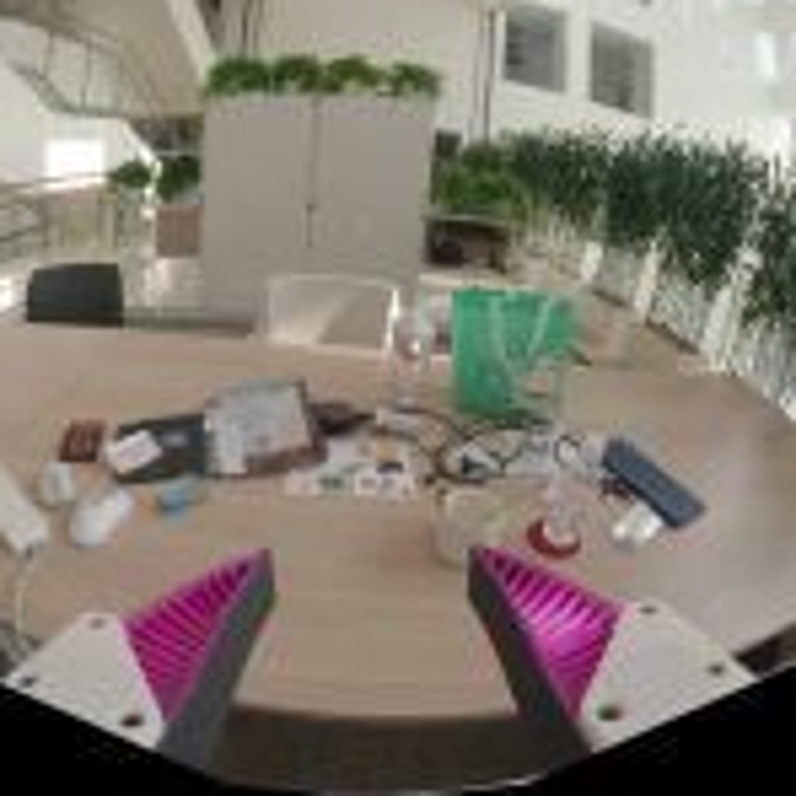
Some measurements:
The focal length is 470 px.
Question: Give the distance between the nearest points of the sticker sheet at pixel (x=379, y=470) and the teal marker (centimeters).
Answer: 12.7 centimetres

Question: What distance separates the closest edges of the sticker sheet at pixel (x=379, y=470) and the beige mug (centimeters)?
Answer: 4.5 centimetres

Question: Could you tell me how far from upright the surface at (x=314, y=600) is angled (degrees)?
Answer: 90°

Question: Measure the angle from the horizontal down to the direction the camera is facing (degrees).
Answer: 27°

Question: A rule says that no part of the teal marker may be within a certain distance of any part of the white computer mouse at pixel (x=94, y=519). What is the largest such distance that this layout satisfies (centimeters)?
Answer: 4.3 centimetres

